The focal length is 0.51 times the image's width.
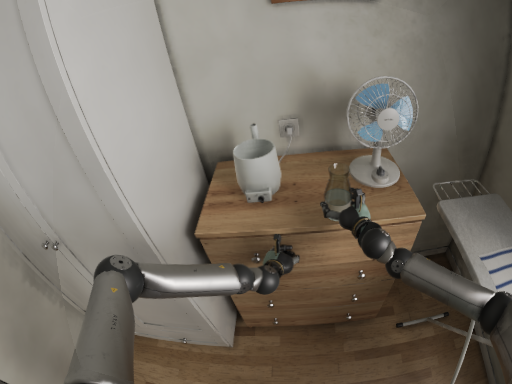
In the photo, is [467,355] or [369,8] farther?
[467,355]

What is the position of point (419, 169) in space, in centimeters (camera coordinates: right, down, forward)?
(85.0, -11.7, 115.9)

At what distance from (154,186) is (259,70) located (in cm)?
58.8

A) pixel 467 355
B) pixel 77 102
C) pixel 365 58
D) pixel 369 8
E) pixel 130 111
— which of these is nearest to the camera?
pixel 77 102

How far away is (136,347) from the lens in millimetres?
1419

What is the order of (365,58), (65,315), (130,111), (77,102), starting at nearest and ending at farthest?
(77,102), (130,111), (365,58), (65,315)

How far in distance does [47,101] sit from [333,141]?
107.0cm

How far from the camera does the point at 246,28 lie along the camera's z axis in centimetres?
83.0

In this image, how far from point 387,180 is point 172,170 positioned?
2.601 feet

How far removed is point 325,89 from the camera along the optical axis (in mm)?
963

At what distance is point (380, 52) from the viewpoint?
83.4 centimetres

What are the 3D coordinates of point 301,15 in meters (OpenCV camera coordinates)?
(0.166, -0.644, 0.783)

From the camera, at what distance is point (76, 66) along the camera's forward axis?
0.431 meters

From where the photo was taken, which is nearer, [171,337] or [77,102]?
[77,102]

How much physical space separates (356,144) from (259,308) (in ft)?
3.059

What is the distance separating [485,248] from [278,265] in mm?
746

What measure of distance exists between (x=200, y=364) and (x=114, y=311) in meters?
1.335

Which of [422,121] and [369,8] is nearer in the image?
[369,8]

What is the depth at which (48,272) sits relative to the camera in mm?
1015

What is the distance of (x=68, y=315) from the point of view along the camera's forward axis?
4.134ft

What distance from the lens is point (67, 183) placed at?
1.948ft

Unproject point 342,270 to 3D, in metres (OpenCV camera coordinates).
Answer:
(0.349, 0.317, 0.973)

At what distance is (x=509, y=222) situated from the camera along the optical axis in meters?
0.679
